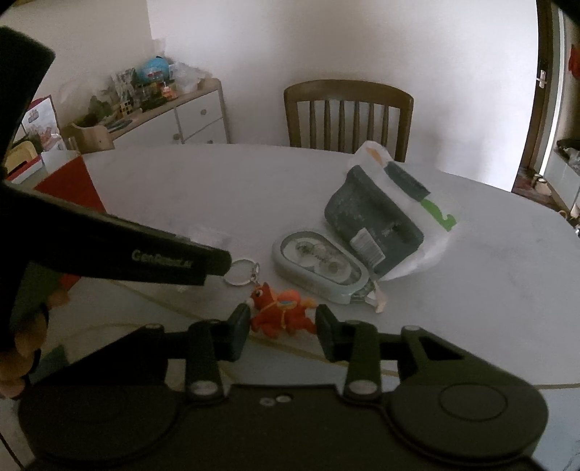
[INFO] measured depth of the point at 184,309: 7.4 in
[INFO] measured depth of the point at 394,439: 1.5 in
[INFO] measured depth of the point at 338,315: 6.9 in
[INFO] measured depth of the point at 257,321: 5.9 in
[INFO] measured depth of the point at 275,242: 8.4 in
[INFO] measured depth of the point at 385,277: 7.0 in
